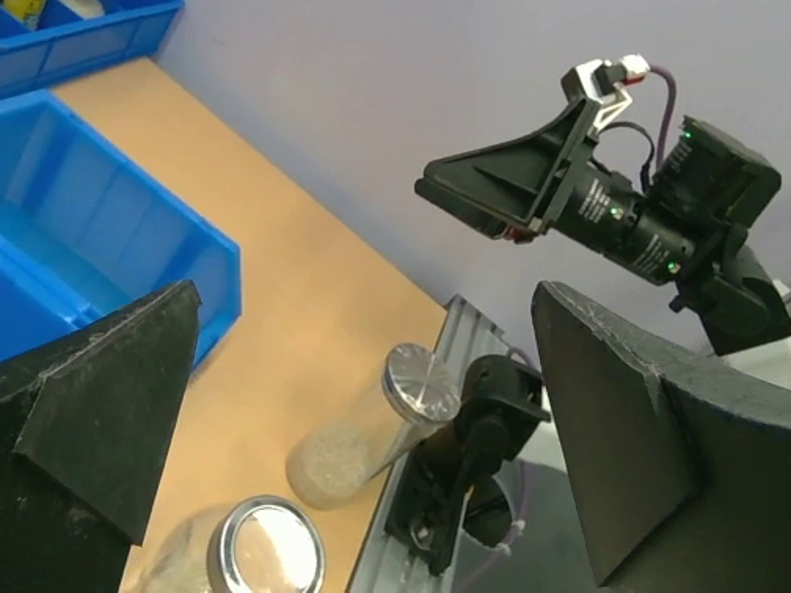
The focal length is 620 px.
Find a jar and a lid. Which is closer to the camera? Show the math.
Jar: at (410, 397), depth ≈ 43.7 cm
Lid: at (267, 546), depth ≈ 34.7 cm
Compare the depths: 34.7 < 43.7
Closer: lid
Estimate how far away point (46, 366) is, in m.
0.092
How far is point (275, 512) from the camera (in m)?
0.363
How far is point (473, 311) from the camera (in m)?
0.886
